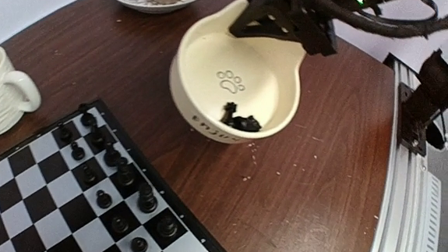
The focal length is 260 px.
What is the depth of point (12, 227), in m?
0.21
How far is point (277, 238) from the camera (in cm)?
25.9
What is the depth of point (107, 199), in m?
0.24
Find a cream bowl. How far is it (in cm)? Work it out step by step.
Pixel: (206, 76)
Endpoints: (184, 35), (290, 121)
Apparent size = sqrt((290 - 184)^2 + (121 - 35)^2) = 136 px
Real size ≈ 12.9 cm
Distance from the camera = focal length * real size / apparent size = 260 * 12.9 / 136 = 24.7 cm
